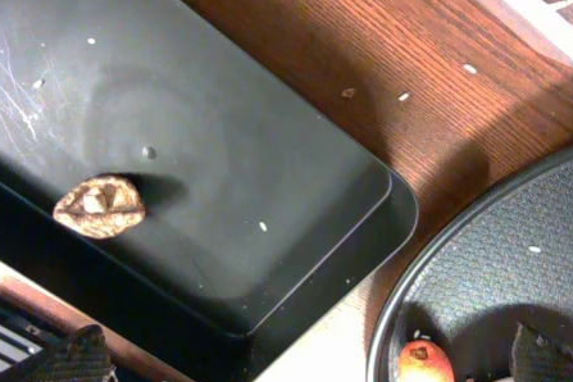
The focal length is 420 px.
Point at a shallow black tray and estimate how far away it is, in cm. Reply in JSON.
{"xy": [86, 74], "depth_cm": 22.9}
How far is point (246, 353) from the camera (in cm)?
28.1
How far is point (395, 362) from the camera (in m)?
0.286
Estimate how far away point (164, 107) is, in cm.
23.2
